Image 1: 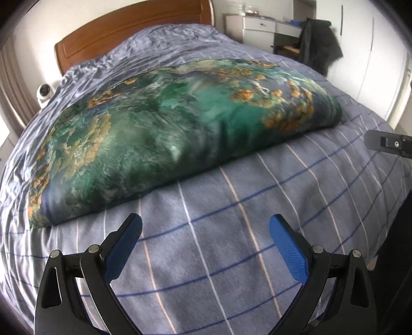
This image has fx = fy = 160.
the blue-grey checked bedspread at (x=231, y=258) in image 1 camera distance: 4.4 in
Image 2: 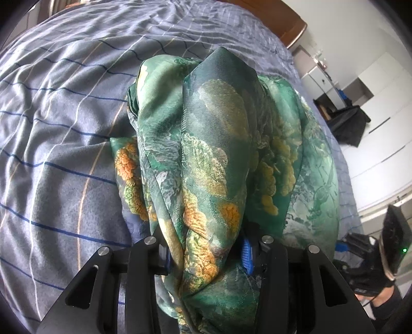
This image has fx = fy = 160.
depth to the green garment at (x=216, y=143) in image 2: 2.9 in
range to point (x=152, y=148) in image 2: 3.6 in
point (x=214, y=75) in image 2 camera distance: 2.9 in
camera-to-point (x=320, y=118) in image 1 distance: 7.5 in
